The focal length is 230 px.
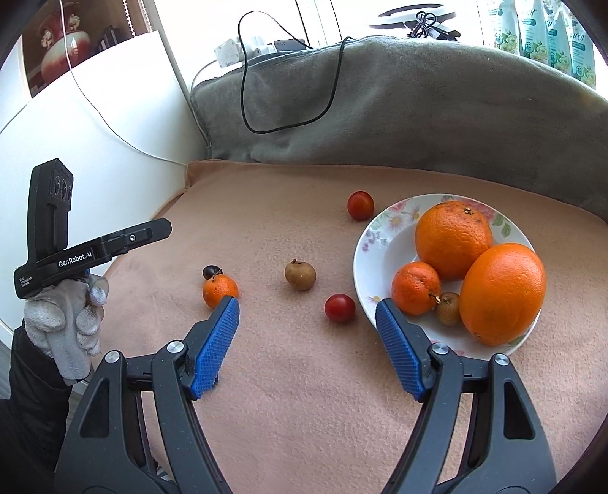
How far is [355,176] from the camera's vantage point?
316 mm

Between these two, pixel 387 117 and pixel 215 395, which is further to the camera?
pixel 387 117

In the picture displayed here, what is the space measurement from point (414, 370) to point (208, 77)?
1.820ft

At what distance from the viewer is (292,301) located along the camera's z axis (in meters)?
0.215

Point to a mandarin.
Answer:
(416, 288)

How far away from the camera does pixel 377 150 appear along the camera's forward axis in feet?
0.903

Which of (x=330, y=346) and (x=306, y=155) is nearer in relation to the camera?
(x=330, y=346)

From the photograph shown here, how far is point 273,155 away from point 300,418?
0.374m

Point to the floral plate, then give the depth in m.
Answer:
(374, 249), 0.204 m

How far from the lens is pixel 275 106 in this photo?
0.303 m

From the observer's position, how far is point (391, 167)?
0.293 meters

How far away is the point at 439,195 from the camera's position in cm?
21.7

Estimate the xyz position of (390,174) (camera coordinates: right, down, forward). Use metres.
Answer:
(0.115, -0.089, 0.292)

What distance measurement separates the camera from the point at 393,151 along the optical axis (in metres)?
0.268

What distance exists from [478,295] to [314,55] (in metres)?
0.316

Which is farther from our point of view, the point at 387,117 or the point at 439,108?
the point at 387,117

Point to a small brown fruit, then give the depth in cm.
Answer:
(448, 309), 14.4 cm

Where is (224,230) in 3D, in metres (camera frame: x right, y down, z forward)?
(-0.117, -0.014, 0.323)

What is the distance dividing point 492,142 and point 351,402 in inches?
11.94

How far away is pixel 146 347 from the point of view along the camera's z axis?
205mm
